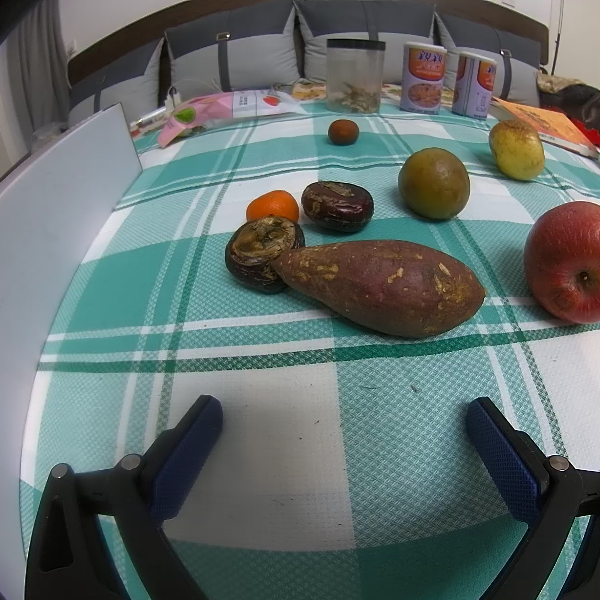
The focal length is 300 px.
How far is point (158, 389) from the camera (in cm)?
11.5
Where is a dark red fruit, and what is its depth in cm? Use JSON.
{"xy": [337, 206], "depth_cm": 15.9}
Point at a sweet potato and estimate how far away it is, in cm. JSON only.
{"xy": [384, 287], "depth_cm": 10.8}
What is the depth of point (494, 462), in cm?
8.0
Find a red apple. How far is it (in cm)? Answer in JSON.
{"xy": [578, 261], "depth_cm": 10.4}
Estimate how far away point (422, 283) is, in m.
0.106
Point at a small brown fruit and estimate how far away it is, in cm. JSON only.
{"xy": [343, 131], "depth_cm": 25.1}
